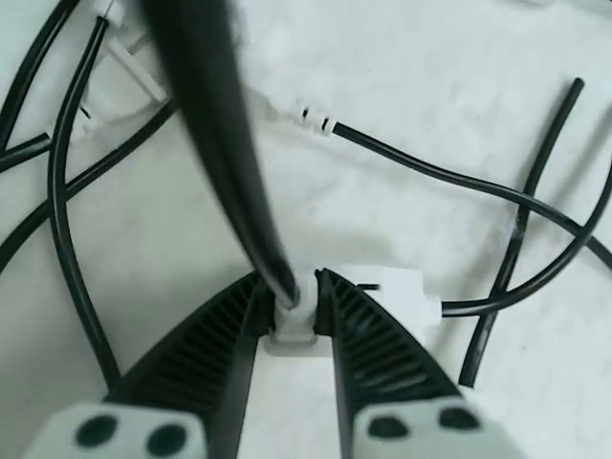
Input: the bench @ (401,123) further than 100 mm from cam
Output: yes
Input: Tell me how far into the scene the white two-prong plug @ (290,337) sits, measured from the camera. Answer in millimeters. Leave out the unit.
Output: 127
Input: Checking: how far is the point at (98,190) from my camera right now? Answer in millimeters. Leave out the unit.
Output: 147
